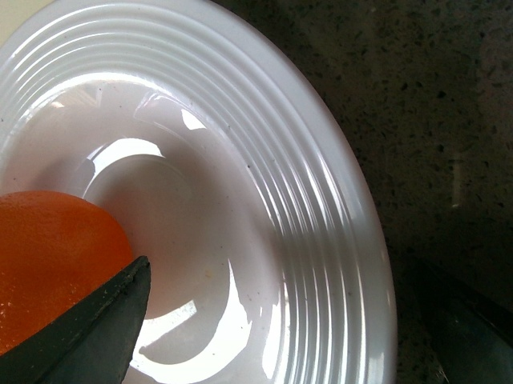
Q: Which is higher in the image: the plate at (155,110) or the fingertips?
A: In the image, the plate at (155,110) appears higher than the fingertips.
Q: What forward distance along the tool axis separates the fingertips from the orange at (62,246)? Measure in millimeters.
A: 9 mm along the approach axis.
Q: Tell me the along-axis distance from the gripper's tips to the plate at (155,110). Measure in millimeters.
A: 46 mm ahead.
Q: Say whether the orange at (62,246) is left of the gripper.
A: yes
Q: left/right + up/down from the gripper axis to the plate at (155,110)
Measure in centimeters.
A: You'd move 4.7 cm to the left and 3.7 cm up.
